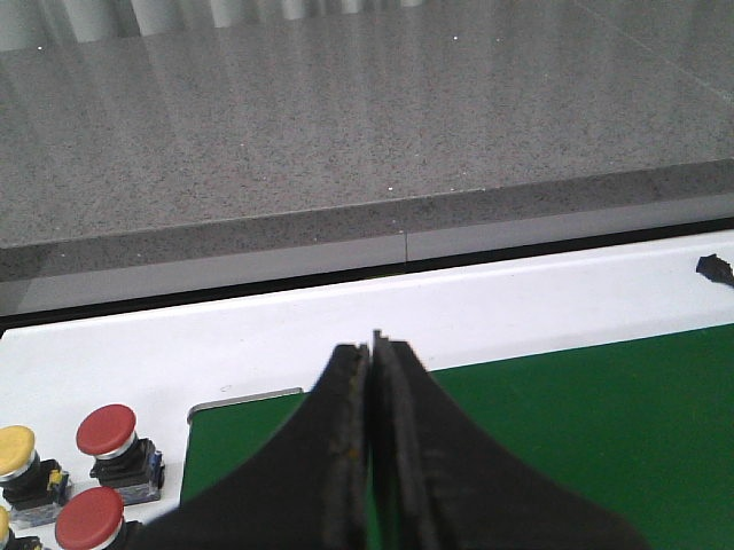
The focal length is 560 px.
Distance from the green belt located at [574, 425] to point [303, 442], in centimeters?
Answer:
~32.0 cm
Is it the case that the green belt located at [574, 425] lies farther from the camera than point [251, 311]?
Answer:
No
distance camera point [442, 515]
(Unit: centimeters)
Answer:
~6.0 cm
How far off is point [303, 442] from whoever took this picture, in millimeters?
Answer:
~76 mm
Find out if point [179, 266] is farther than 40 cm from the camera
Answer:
Yes
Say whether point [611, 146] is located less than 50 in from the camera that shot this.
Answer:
Yes
